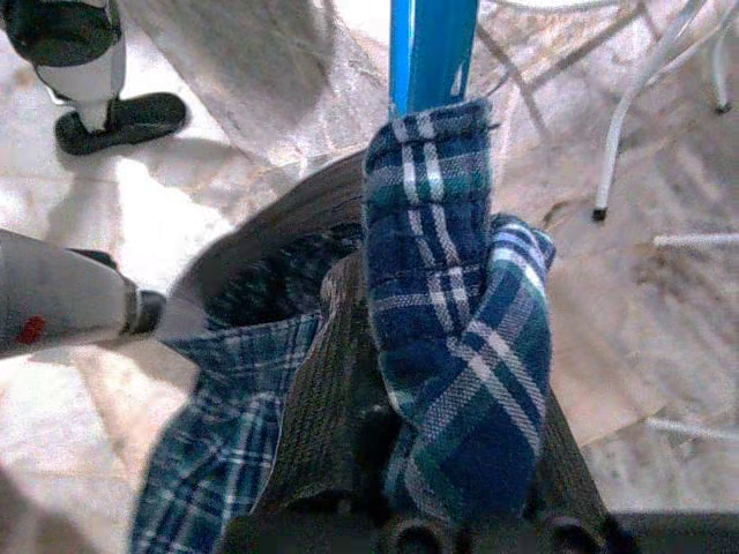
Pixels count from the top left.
the plaid cloth at [446, 334] depth estimate (cm): 6.3
deeper object, the spot at [103, 485] vs the spot at [655, 465]: spot at [655, 465]
3D dist the plaid cloth at [446, 334] to the spot at [246, 185] (cm): 75.3
the spot at [621, 384] depth from viewpoint (cm): 98.5
nearest pick (the spot at [246, 185], the spot at [666, 446]): spot at [246, 185]
